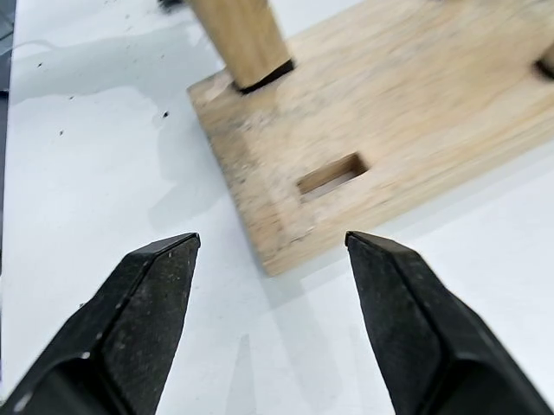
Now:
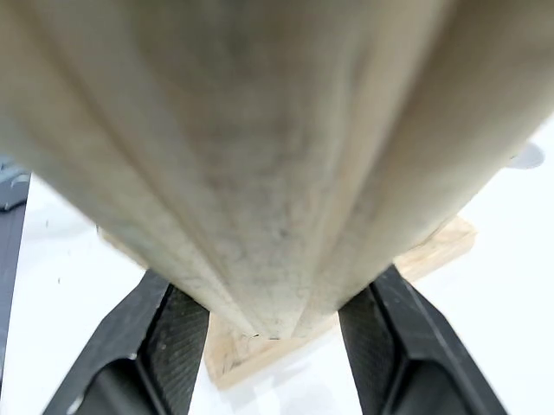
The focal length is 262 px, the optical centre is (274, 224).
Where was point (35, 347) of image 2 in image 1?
[35, 204]
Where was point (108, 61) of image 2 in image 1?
out of view
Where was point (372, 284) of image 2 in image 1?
on the gripper
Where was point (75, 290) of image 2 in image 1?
[79, 140]
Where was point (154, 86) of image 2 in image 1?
out of view
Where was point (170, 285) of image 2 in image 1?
on the gripper
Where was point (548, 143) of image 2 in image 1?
out of view
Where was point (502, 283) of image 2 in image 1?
out of view
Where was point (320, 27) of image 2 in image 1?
out of view
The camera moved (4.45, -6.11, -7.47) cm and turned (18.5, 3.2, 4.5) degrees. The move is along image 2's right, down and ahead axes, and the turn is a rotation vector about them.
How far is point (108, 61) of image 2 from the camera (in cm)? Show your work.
In image 1: out of view, so can't triangulate
Depth by eye: about 2.9 cm
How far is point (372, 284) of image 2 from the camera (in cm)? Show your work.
In image 1: it moves with the camera, so can't triangulate
Depth by eye: about 6.5 cm
